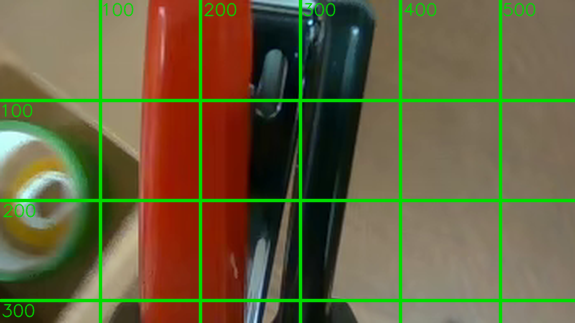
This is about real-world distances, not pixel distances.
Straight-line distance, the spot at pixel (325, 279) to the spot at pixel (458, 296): 28.4 cm.
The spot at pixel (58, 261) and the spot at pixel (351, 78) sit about 29.2 cm from each other.
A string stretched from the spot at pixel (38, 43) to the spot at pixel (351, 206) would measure 20.5 cm.
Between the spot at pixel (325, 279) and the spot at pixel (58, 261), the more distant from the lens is the spot at pixel (58, 261).
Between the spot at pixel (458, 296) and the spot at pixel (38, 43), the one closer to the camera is the spot at pixel (38, 43).
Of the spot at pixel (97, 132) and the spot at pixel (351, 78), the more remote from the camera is the spot at pixel (97, 132).
